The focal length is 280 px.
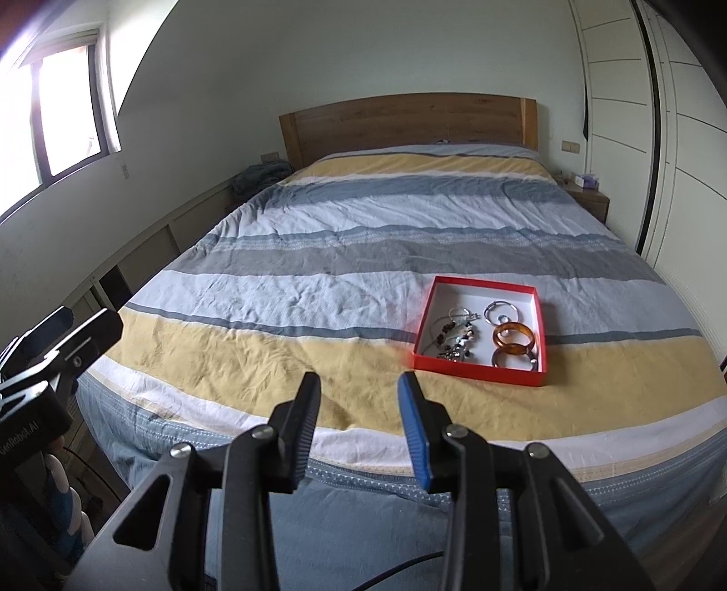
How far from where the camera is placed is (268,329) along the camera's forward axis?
0.539 metres

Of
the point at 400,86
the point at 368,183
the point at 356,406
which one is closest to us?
the point at 356,406

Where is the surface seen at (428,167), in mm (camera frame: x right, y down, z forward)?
(374, -758, 1368)

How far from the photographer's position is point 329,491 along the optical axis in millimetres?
249

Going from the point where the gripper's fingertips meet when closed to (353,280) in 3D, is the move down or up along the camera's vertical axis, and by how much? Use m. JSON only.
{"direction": "up", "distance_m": 0.095}

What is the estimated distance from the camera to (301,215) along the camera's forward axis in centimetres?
105.6

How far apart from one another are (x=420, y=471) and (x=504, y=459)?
2.6 cm

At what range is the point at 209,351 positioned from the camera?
1.641 ft

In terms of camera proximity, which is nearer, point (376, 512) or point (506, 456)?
point (506, 456)

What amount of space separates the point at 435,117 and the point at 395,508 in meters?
2.016

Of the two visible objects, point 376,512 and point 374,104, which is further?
point 374,104

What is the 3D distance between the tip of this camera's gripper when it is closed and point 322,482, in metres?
0.220

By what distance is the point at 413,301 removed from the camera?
0.539 meters

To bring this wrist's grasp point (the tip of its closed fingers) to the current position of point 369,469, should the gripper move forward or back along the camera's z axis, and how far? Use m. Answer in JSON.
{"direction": "forward", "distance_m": 0.164}

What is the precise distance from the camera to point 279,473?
0.063 m

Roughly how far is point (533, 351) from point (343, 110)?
193.8 cm

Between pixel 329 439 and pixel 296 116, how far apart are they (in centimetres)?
213.1

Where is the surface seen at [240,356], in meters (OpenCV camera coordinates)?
(-0.224, 0.094, 0.485)

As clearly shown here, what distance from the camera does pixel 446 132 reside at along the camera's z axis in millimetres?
1562

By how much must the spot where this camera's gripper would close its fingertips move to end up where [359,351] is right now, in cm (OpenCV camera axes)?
(-0.2, 3.6, 32.1)

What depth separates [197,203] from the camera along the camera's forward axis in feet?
5.274

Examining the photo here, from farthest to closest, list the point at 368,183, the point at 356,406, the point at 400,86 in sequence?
the point at 400,86, the point at 368,183, the point at 356,406

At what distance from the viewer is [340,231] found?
0.873 metres

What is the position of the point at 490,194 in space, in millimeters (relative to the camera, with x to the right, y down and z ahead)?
(536, -462, 998)

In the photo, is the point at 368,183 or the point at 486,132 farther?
the point at 486,132

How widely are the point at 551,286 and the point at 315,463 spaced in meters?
0.560

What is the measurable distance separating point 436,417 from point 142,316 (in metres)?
0.835
